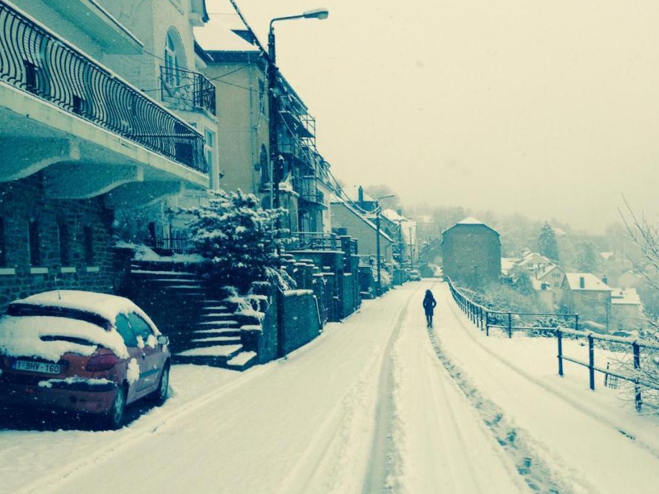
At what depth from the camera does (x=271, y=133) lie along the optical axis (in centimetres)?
1629

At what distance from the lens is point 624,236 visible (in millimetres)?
8069

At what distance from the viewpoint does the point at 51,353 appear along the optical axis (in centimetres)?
704

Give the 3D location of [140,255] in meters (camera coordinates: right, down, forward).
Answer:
(-5.37, 0.27, 16.71)

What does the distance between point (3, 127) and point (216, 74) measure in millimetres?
24914

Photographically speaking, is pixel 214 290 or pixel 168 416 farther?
pixel 214 290

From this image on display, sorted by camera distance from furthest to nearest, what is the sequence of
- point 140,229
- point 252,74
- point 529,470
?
1. point 252,74
2. point 140,229
3. point 529,470

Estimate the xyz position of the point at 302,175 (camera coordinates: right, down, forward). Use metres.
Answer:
(-1.92, -5.17, 41.98)

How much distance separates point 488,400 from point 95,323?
6.13 meters

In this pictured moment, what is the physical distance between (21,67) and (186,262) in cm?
851

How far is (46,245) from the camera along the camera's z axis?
11.9m

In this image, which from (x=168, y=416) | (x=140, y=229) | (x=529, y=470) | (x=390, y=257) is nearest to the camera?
(x=529, y=470)

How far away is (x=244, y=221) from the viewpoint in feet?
54.6

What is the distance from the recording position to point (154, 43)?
1903cm

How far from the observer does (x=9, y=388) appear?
700 cm

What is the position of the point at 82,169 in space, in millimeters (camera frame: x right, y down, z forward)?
(-5030, -1563, 12152)

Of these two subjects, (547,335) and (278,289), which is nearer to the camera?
(278,289)

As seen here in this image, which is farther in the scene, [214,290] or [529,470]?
[214,290]

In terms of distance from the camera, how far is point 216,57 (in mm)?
32192

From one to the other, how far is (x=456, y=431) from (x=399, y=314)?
26777mm

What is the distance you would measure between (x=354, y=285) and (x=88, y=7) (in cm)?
2623

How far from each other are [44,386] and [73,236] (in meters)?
6.78

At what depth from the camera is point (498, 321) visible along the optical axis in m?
23.2
